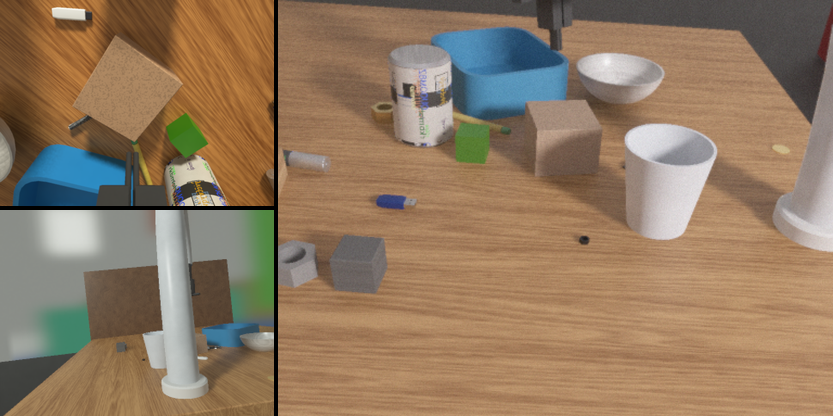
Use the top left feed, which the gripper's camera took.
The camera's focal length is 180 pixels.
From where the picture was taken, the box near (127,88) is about 175 millimetres away.
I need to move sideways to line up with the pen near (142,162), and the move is 12 millimetres to the right.
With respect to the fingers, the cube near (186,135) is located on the right.
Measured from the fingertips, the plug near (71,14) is 171 millimetres away.
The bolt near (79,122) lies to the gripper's left.
